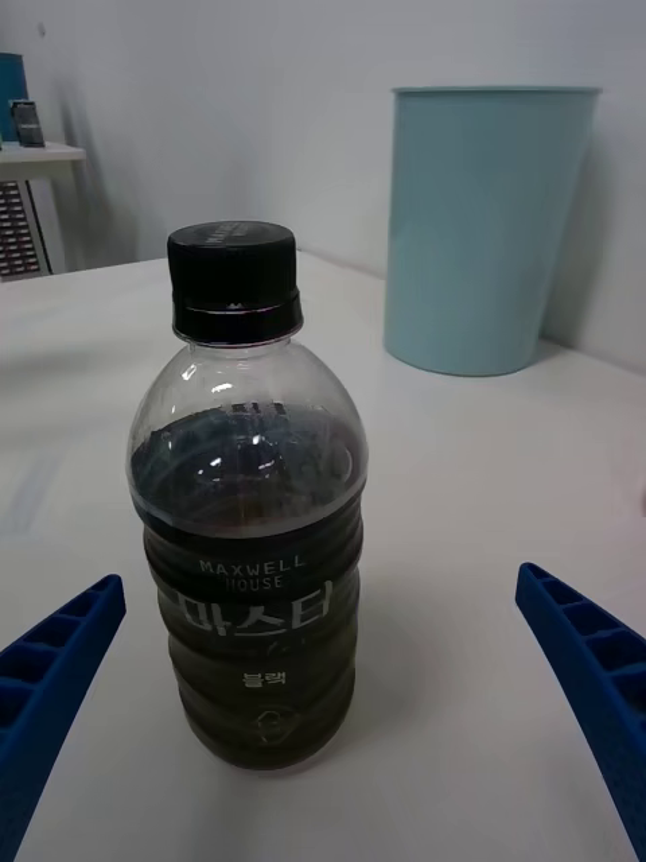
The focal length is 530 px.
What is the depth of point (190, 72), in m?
0.993
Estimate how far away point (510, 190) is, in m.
0.394
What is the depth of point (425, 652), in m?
0.235
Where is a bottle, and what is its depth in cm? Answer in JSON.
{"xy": [249, 540], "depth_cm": 13.0}
